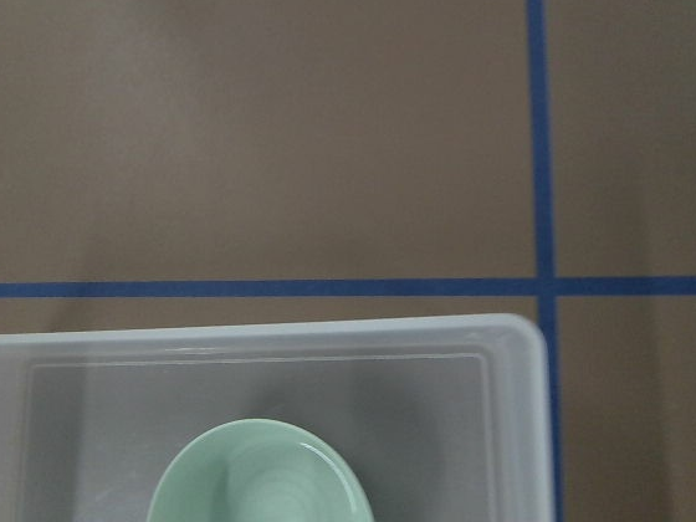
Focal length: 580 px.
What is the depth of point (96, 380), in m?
0.36
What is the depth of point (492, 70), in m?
0.34
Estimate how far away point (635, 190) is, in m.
0.31
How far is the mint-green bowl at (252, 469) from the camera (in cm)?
30.6
